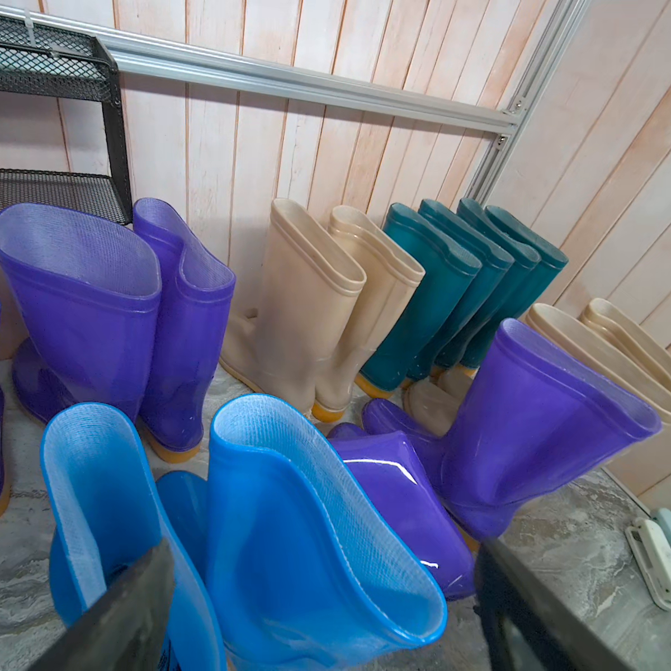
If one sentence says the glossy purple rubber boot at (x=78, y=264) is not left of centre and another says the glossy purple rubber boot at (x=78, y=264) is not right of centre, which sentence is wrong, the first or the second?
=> The first.
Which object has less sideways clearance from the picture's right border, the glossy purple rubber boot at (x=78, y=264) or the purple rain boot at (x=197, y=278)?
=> The purple rain boot.
